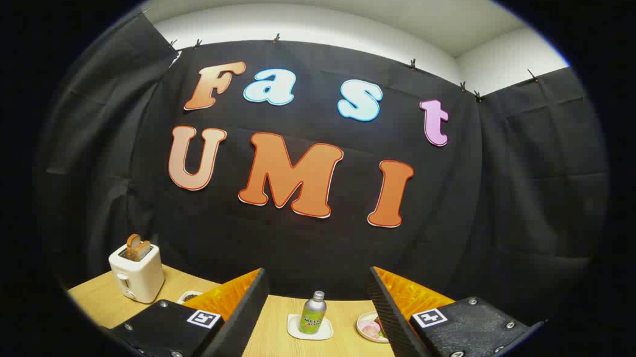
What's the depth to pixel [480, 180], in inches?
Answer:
about 33.8 inches
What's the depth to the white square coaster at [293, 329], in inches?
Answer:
about 16.6 inches
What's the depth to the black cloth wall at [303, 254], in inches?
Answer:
about 29.1 inches
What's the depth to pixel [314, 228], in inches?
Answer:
about 29.7 inches
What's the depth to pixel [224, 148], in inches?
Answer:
about 29.9 inches
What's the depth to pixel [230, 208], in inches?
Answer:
about 29.3 inches
